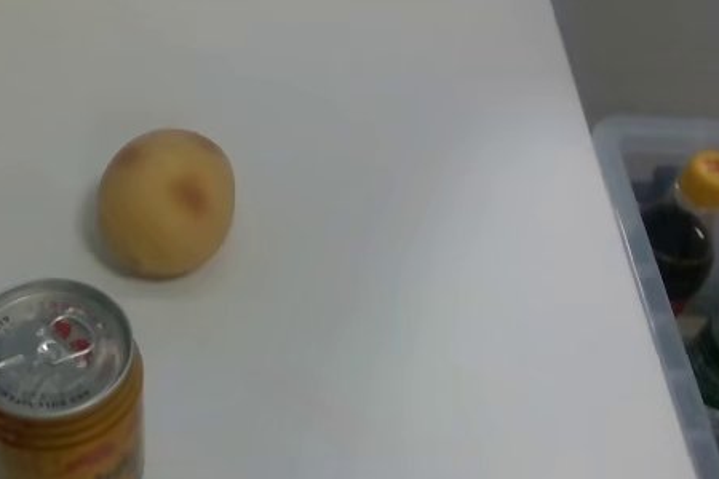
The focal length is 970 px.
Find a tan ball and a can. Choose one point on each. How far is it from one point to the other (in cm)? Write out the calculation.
Tan ball: at (166, 203), depth ≈ 44.6 cm
Can: at (53, 401), depth ≈ 33.1 cm
Gap in the image plane ≈ 8.7 cm
Depth gap = 44.6 - 33.1 = 11.5 cm
Total distance = sqrt(gap in the image plane^2 + depth gap^2) = sqrt(8.7^2 + 11.5^2) = 14.4 cm
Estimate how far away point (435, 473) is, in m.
0.43
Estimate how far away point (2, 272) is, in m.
0.47
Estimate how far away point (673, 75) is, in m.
0.70
